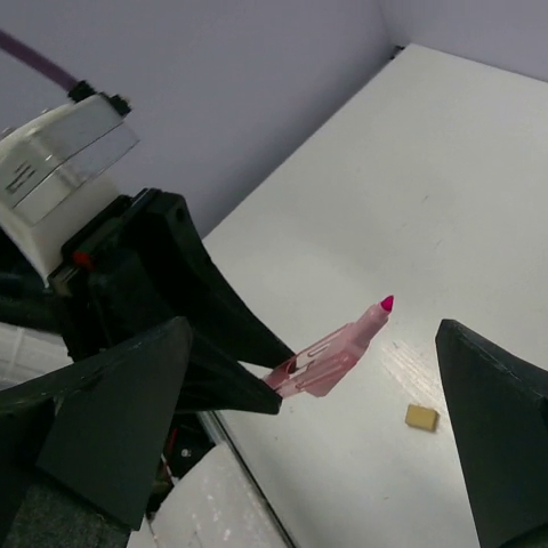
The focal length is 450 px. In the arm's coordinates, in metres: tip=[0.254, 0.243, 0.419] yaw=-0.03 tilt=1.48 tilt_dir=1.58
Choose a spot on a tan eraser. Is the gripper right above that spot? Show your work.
Tan eraser: at (421, 417)
Where the gripper would land: (484, 494)
Gap right in the image ≈ -0.053 m
Gap up in the image ≈ 0.081 m
Image right, in the arm's axes = (cos(yaw), sin(yaw)) = (cos(-0.03), sin(-0.03)) = (1.000, -0.030)
Image up, in the arm's axes = (-sin(yaw), cos(yaw)) = (0.030, 1.000)
Move = gap right · image right + gap up · image up = -0.053 · (1.000, -0.030) + 0.081 · (0.030, 1.000) = (-0.051, 0.083) m
Goal = tip + move = (0.254, 0.243) + (-0.051, 0.083) = (0.203, 0.326) m
Length of the move = √((-0.051)² + 0.083²) = 0.097 m
Lined up (within 0.02 m)? 0.097 ≥ 0.02, so no
